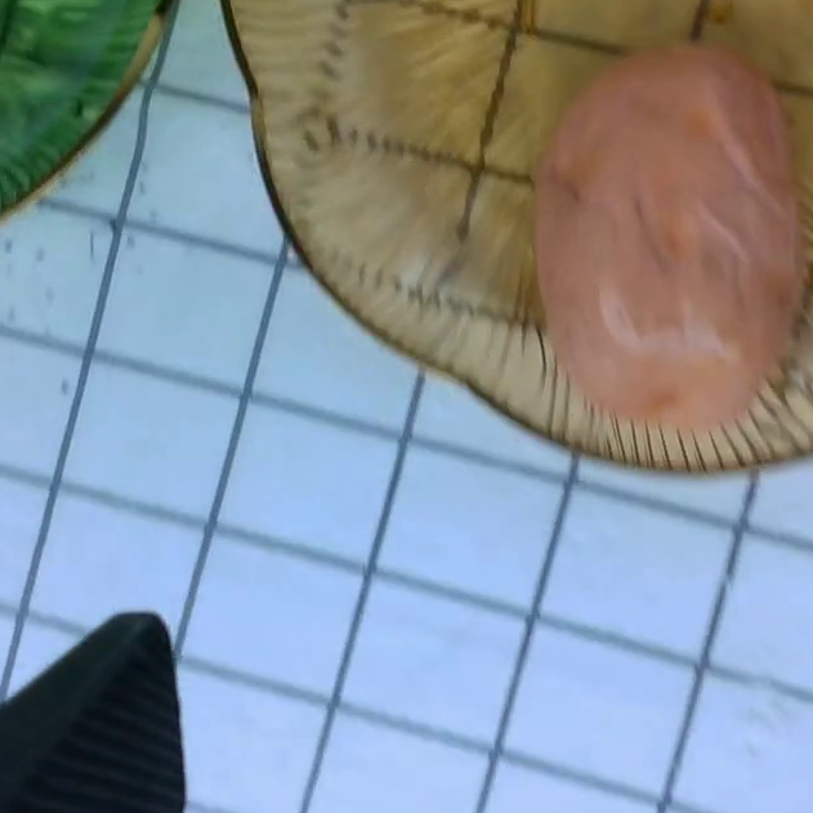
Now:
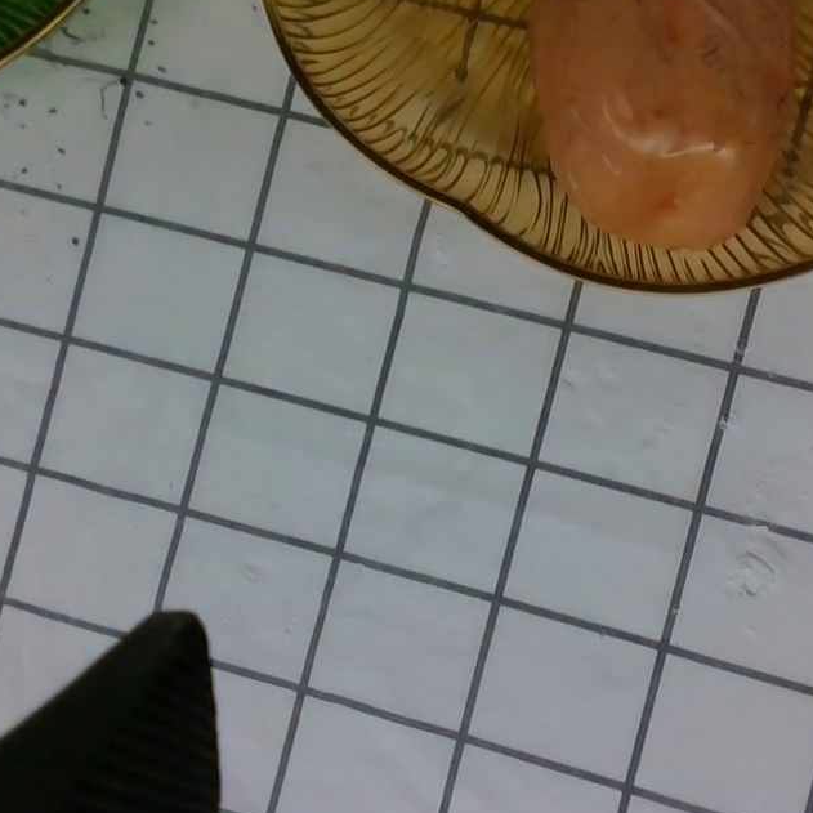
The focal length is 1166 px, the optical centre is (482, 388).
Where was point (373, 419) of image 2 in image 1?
[370, 569]
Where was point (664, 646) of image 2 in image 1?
[665, 800]
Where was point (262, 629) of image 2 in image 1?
[259, 784]
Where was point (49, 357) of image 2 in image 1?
[38, 502]
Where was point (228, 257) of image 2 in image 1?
[222, 405]
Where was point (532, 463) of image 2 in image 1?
[533, 618]
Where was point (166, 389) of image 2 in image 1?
[159, 536]
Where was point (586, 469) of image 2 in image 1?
[588, 626]
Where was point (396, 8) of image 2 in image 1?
[398, 162]
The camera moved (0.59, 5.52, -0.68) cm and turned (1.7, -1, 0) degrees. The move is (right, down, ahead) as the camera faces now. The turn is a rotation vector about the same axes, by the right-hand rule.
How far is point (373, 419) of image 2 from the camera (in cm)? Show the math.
In image 1: (370, 569)
Lens distortion: small
Without the rotation = (370, 569) rotated by (-1.7, 1, 0) degrees = (390, 604)
Parallax in y = 604 − 419 = 185 px
Pixels from centre = 604 − 388 = 216 px
Depth = (focal length × move down − pixels from centre × move ahead) / parallax = (1166 × 5.52 − 216 × (-0.68)) / 185 = (6436.32 − (-146.88)) / 185 = 6583.2 / 185 = 35.6 cm
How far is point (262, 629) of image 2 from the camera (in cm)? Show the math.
In image 1: (259, 784)
Lens distortion: small
Without the rotation = (259, 784) rotated by (-1.7, 1, 0) degrees = (278, 822)
Parallax in y = 822 − 629 = 193 px
Pixels from centre = 822 − 388 = 434 px
Depth = (focal length × move down − pixels from centre × move ahead) / parallax = (1166 × 5.52 − 434 × (-0.68)) / 193 = (6436.32 − (-295.12)) / 193 = 6731.44 / 193 = 34.9 cm
